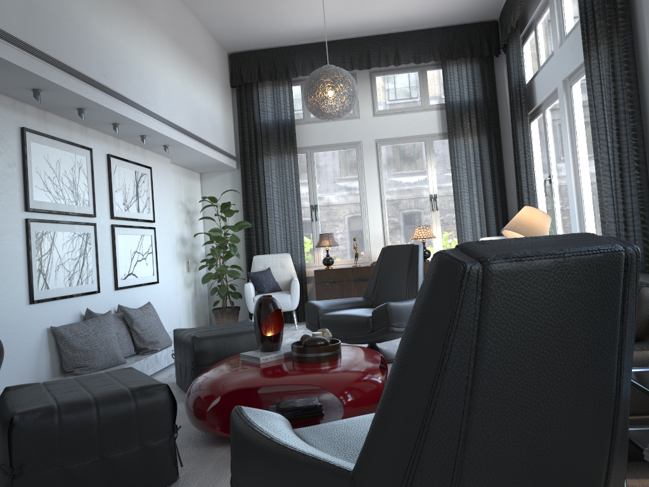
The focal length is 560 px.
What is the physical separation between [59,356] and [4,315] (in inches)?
23.5

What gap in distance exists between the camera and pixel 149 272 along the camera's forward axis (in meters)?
5.04

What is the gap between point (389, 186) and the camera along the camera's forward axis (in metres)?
6.67

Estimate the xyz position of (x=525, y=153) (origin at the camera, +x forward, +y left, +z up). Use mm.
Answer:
(5763, -2065, 689)

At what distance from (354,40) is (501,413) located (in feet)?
20.4

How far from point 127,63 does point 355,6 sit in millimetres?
2669

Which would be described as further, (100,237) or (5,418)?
(100,237)

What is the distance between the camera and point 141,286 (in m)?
4.90

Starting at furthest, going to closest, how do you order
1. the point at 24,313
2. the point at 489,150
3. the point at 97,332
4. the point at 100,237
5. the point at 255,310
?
the point at 489,150 > the point at 100,237 > the point at 97,332 > the point at 24,313 > the point at 255,310

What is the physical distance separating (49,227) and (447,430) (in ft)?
11.2

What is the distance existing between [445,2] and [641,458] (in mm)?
5032

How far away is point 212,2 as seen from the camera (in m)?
5.46

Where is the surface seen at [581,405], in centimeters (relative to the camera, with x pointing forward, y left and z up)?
(93, -43, -31)

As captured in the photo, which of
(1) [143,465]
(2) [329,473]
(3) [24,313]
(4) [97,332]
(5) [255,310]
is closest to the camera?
(2) [329,473]

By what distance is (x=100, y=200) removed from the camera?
14.2 ft

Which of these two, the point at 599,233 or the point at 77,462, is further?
the point at 599,233

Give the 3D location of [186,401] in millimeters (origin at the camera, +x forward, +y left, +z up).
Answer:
(2540, 623, -817)

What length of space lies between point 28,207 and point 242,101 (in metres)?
3.75

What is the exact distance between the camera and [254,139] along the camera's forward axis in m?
6.76

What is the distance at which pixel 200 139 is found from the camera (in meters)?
5.68

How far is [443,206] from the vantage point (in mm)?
6584

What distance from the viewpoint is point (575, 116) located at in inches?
181

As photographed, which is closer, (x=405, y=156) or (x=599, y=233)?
(x=599, y=233)
